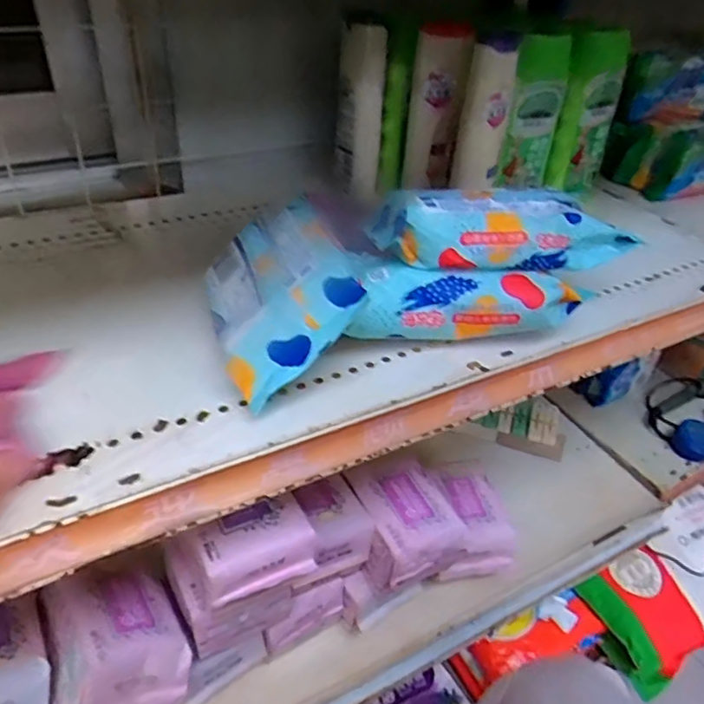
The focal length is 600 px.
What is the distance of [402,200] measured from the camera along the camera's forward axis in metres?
0.40

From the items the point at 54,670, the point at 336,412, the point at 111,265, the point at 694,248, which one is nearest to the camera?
the point at 336,412

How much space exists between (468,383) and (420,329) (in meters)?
0.05

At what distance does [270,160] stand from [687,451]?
624mm

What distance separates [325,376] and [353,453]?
0.06m

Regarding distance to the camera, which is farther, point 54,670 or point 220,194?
point 220,194

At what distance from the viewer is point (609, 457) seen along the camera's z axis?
76.6 cm

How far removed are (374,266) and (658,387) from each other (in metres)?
0.66

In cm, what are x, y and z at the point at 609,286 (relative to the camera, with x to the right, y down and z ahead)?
(21.4, -5.4, 49.8)

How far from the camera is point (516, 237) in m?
0.39

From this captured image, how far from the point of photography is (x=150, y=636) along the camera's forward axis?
426 mm

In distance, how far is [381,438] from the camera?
0.37m

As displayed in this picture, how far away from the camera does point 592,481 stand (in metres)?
0.73

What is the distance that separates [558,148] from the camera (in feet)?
1.92

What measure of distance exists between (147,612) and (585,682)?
0.34 metres

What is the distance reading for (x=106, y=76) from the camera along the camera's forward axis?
1.795 feet

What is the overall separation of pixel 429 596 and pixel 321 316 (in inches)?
14.39

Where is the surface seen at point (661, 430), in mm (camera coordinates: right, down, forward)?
(416, 105, 807)

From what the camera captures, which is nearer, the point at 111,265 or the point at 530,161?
the point at 111,265

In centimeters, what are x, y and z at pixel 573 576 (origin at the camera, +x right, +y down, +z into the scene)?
(23.5, 23.8, 63.9)

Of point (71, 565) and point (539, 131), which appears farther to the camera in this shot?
point (539, 131)

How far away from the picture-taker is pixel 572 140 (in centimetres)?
58.4

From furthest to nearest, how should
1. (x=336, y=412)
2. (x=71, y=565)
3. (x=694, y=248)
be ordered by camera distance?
(x=694, y=248)
(x=336, y=412)
(x=71, y=565)
